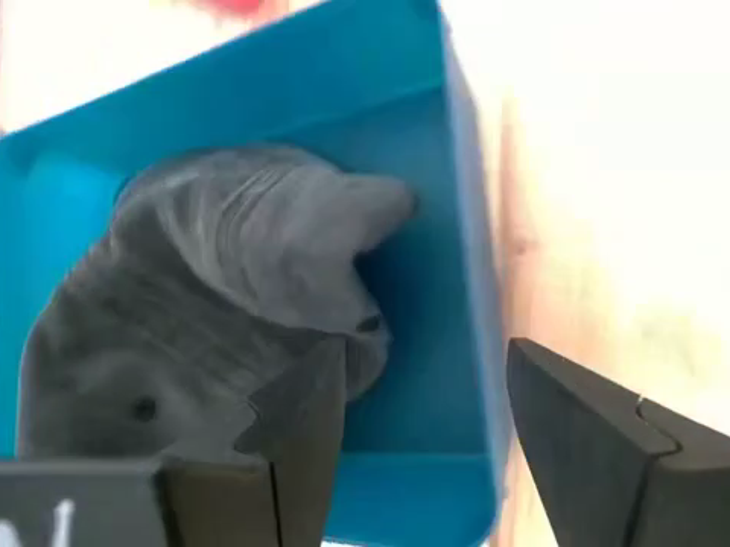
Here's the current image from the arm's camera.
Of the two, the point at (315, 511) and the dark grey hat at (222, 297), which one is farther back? Probably the dark grey hat at (222, 297).
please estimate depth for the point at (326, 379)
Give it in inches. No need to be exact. About 3 in from the camera.
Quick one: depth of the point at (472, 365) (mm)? Roughly 214 mm.
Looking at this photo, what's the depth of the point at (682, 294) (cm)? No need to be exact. The camera is 19 cm from the point at (682, 294).
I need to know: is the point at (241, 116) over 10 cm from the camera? Yes
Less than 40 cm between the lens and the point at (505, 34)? Yes
